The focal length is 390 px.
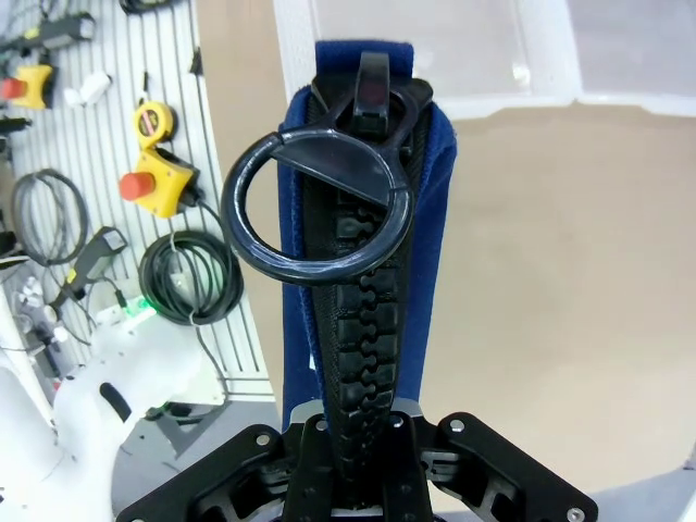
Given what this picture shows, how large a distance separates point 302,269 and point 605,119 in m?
0.361

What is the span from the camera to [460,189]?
348 mm

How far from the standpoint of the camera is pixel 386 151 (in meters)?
0.079

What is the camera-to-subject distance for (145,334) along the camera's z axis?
1.740 ft

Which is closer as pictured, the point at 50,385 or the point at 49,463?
the point at 49,463

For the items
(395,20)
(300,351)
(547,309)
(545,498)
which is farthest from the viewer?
(547,309)

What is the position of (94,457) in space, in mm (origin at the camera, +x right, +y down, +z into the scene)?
(-306, 227, 368)

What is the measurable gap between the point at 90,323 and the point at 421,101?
0.738 metres

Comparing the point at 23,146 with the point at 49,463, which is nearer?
the point at 49,463

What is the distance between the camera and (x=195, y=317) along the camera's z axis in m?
0.555

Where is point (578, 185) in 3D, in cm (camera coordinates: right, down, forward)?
(21.6, -7.8, 32.4)

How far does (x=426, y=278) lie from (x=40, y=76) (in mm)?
743

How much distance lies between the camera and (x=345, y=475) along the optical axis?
0.292 ft

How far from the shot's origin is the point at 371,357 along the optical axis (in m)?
0.086

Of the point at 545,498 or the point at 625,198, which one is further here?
the point at 625,198

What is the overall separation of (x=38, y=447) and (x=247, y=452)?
0.399 m

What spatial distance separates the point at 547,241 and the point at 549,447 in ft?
0.880

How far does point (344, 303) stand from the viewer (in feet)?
0.269

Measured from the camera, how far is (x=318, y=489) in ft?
0.264

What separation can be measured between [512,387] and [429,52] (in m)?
0.354

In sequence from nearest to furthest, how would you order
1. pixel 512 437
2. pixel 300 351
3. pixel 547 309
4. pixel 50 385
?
1. pixel 300 351
2. pixel 547 309
3. pixel 512 437
4. pixel 50 385

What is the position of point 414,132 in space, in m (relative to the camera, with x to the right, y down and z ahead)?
(0.016, -0.033, 0.092)

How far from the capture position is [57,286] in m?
0.641
